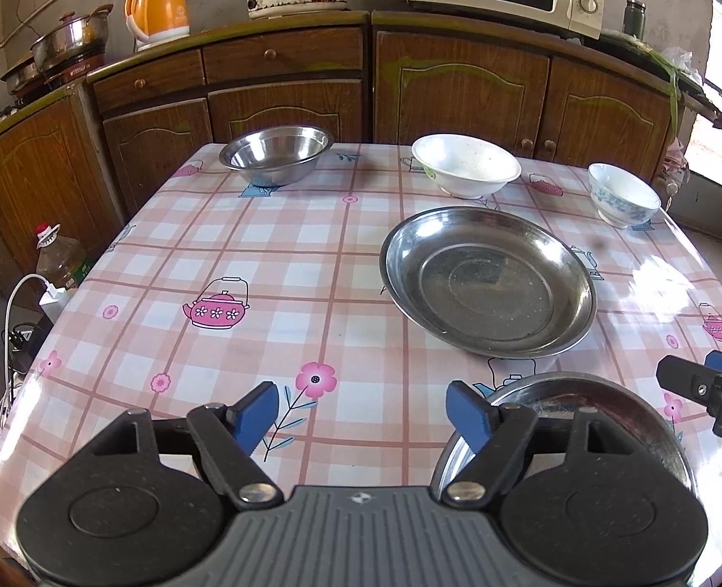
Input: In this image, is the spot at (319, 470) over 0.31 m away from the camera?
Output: nope
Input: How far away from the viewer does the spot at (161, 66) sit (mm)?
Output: The camera is 623 mm from the spot at (161, 66).
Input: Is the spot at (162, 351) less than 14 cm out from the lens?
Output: nope
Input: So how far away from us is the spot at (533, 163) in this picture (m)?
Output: It's about 0.560 m away.
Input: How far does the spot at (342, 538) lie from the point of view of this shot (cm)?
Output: Roughly 4.7 cm.
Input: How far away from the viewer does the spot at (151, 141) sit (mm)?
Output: I'd estimate 759 mm.
